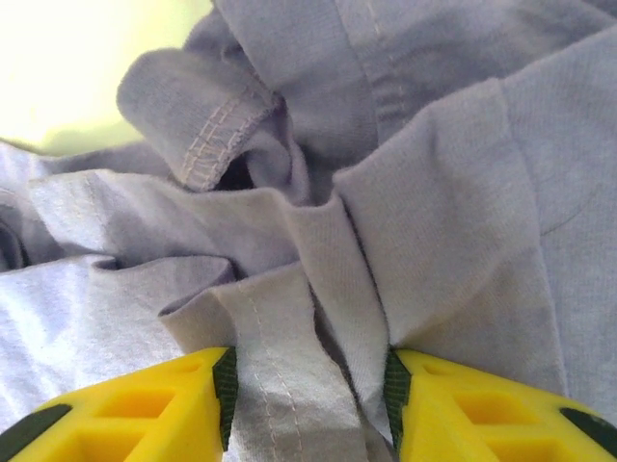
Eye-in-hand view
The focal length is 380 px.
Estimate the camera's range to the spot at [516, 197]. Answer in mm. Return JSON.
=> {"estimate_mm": 70}
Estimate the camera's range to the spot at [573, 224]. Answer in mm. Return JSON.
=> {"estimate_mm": 72}
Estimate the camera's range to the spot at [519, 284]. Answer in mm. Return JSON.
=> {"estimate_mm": 75}
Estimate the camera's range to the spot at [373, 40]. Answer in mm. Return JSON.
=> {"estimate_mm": 76}
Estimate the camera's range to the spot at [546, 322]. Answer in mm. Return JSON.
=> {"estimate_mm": 75}
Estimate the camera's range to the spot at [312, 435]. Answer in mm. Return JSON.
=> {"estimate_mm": 90}
